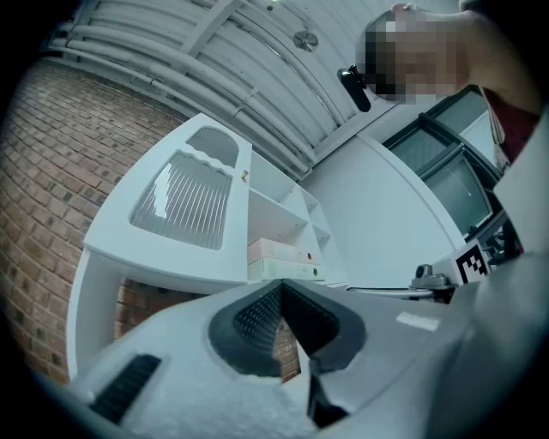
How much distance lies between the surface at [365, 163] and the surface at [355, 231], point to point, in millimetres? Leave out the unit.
744
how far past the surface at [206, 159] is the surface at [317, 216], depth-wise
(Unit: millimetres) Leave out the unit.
640
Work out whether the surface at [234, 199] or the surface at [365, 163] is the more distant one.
surface at [365, 163]
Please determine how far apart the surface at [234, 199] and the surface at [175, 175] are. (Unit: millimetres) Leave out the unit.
161
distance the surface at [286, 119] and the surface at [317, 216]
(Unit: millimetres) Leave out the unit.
1218
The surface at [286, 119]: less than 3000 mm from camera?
Yes
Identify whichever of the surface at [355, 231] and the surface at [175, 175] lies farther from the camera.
surface at [355, 231]
